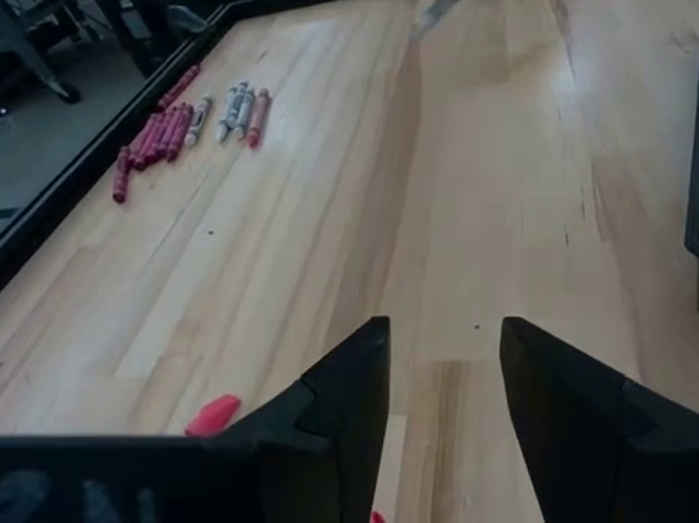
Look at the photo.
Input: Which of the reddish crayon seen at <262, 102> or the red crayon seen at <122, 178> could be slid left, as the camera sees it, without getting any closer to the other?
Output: the red crayon
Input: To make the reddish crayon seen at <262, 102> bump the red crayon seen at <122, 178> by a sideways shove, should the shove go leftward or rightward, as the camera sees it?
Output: leftward
